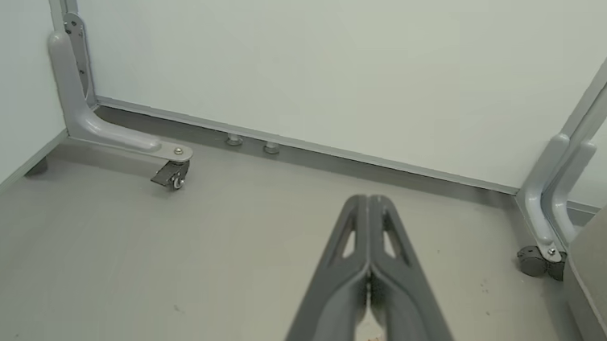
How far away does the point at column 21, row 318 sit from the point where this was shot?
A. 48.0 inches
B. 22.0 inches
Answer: B
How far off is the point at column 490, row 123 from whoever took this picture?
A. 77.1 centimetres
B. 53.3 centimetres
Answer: A
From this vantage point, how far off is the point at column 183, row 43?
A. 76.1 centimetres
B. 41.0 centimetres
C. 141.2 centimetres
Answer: A
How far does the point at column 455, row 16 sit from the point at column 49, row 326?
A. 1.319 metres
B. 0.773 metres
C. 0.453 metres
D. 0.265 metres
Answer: B
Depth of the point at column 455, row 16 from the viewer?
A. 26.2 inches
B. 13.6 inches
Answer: A
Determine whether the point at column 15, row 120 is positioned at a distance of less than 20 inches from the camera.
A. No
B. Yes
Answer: A
